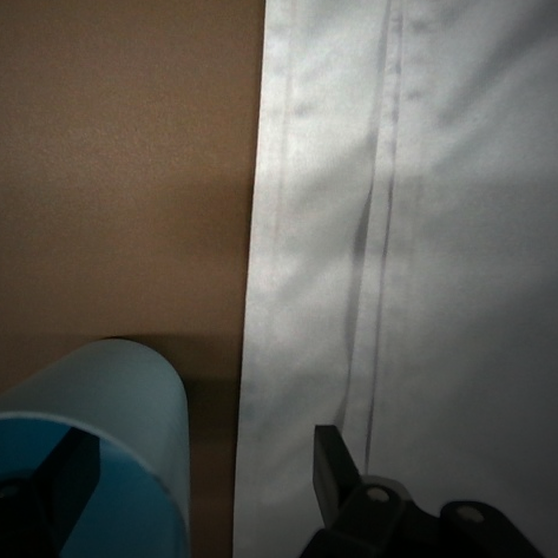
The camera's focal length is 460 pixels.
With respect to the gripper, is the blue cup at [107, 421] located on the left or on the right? left
